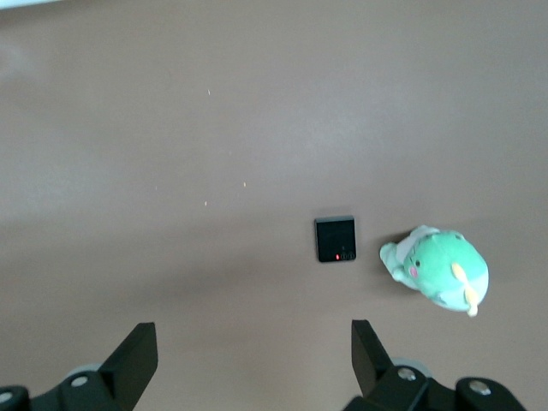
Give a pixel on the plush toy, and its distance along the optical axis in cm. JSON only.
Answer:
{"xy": [442, 267], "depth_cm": 44.4}

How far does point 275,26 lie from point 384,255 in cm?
45.1

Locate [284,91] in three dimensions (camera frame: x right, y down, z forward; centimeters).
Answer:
(1.5, -20.6, 58.9)

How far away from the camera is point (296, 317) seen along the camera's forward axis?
64.3 cm

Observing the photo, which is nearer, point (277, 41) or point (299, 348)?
point (277, 41)

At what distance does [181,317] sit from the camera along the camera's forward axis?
650mm

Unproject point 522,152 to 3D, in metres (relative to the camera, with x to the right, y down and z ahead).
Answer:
(0.441, -0.097, 0.587)

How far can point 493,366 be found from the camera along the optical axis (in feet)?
2.10

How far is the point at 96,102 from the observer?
1.976 feet

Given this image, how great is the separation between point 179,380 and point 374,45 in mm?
739

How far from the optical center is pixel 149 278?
643mm

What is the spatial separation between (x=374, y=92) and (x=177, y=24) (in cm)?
36.8

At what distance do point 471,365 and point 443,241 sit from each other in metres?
0.35

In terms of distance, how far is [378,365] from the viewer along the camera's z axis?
114mm

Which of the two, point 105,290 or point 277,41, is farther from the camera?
point 105,290

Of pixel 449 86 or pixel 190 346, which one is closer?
pixel 449 86

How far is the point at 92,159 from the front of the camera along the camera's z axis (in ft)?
2.02

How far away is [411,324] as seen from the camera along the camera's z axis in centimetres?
63.6
